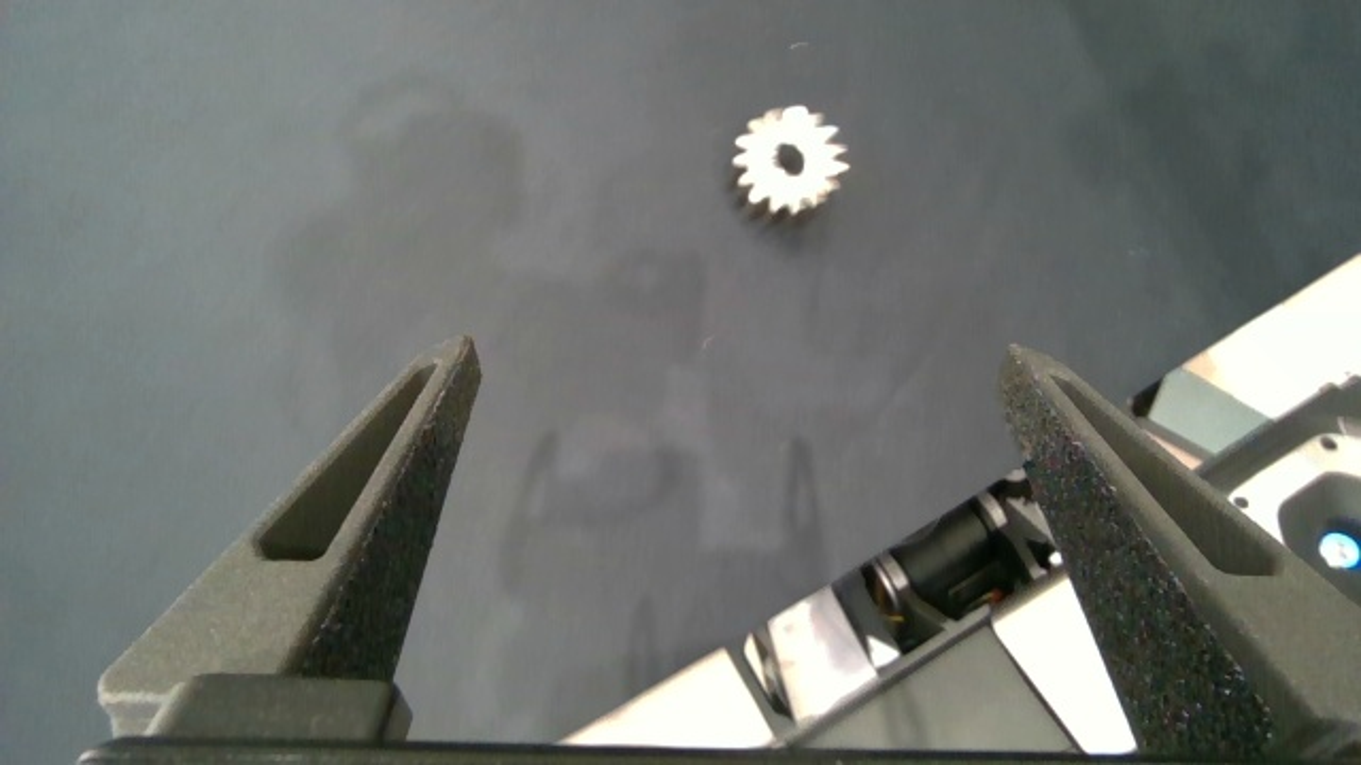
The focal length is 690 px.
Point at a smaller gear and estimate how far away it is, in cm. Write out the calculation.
Location: (787, 160)
Endpoints: (784, 109), (796, 213)
Span in the image = √((796 - 784)² + (213 - 109)²) = 105 px
True span ≈ 4.2 cm
Distance from the camera = focal length × true span / span in the image = 690 × 4.2 / 105 = 27.6 cm
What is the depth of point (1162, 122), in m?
0.321
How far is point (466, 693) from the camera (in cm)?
26.9
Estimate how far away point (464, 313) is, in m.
0.281
